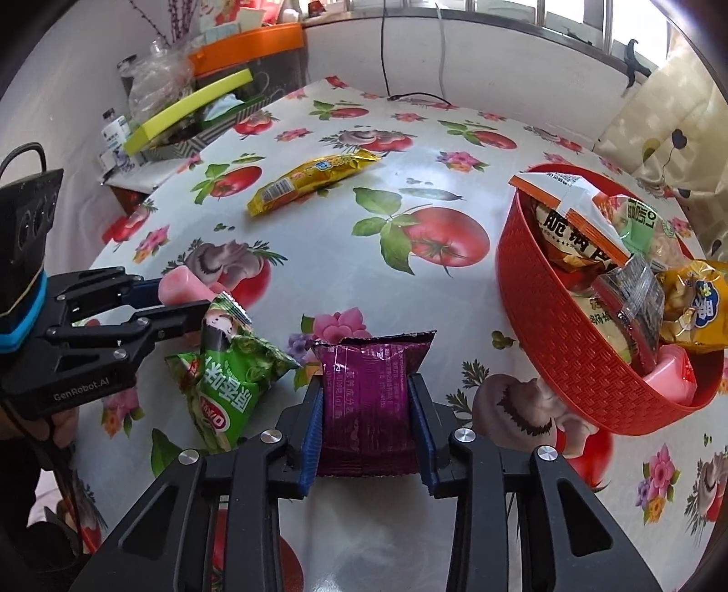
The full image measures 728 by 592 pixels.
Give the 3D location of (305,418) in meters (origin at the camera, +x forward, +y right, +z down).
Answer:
(0.087, -0.020, 0.036)

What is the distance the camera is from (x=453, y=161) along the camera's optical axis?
0.880 feet

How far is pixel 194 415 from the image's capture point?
0.371ft

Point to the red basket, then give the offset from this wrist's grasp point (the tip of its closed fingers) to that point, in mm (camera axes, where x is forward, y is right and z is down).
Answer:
(569, 364), offset (-21, 100, -9)

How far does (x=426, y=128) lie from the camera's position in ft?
1.089

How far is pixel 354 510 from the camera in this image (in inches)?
4.21

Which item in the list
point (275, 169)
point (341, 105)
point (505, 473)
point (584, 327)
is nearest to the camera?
point (505, 473)

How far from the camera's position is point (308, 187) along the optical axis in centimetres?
23.4

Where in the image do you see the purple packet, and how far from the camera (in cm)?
[366, 401], 10.6 cm

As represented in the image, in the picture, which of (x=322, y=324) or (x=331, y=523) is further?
(x=322, y=324)

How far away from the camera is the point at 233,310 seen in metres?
0.142

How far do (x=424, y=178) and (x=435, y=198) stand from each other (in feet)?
0.122

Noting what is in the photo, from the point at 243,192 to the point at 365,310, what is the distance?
20.2 centimetres

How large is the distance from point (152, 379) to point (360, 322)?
0.151 m

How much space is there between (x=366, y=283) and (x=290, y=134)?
31.8cm

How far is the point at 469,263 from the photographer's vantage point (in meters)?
0.183

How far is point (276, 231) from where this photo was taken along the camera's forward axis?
0.216 m

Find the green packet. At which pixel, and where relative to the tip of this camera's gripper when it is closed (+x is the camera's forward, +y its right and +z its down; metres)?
[228,378], offset (-0.016, -0.062, -0.006)

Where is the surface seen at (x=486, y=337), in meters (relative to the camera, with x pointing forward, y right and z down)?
(0.151, 0.071, 0.016)
